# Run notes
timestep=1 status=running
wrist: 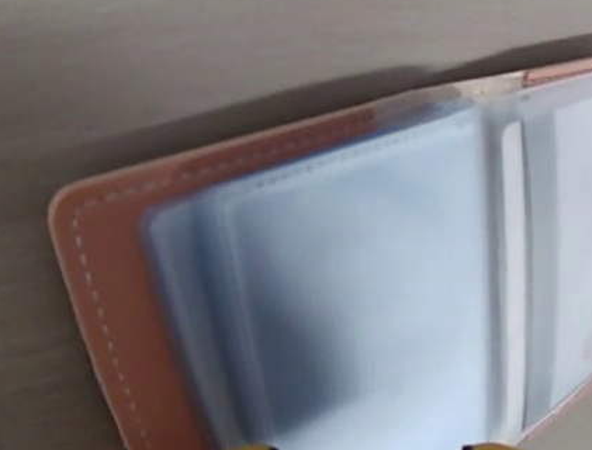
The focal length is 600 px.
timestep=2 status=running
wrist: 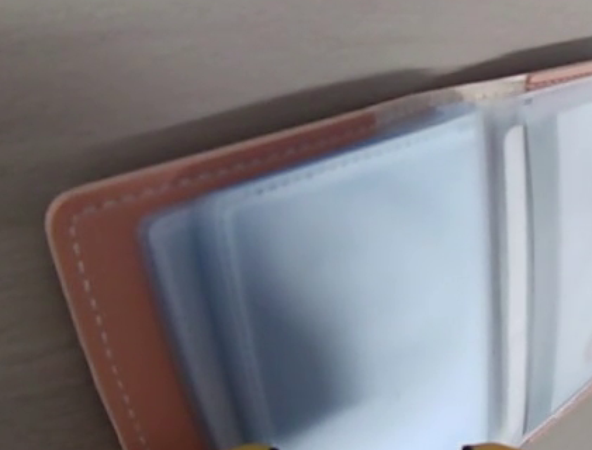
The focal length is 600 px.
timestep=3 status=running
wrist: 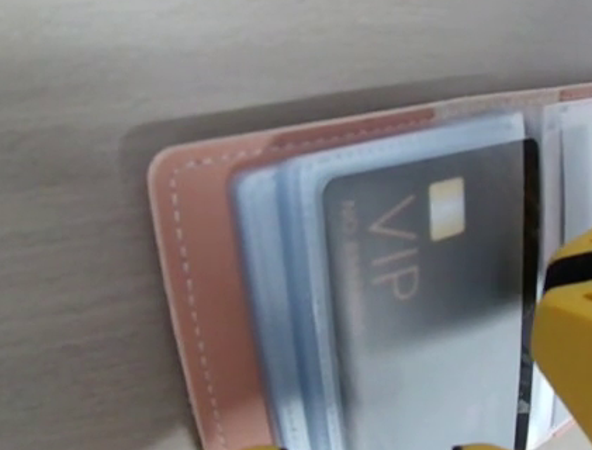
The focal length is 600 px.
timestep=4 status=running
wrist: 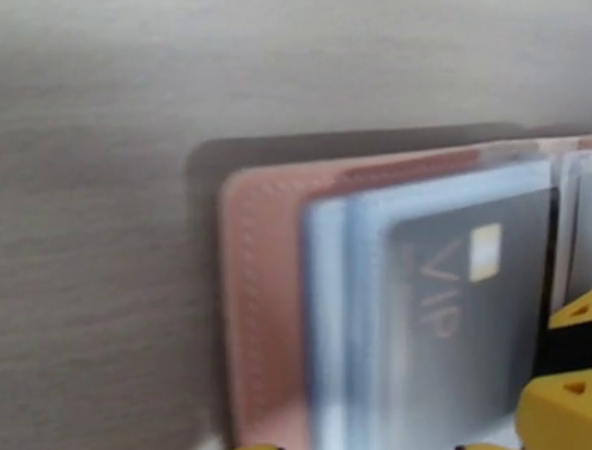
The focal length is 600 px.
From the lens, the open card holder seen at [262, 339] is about 0.10 m away.
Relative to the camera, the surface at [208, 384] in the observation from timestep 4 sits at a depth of 0.10 m.
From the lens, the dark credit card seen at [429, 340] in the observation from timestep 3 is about 0.12 m away.
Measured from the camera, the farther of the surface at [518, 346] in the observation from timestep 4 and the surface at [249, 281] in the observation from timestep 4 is the surface at [518, 346] in the observation from timestep 4.
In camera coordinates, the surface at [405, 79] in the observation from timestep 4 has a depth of 0.11 m.
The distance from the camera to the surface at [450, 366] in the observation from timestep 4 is 0.12 m.
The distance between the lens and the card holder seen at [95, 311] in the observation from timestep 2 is 0.08 m.
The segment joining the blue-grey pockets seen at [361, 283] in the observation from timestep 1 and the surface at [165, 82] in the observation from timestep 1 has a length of 0.05 m.
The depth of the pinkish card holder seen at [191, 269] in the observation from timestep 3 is 0.10 m.
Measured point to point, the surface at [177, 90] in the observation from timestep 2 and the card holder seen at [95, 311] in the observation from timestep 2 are 0.04 m apart.
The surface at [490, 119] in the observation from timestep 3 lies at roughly 0.12 m from the camera.
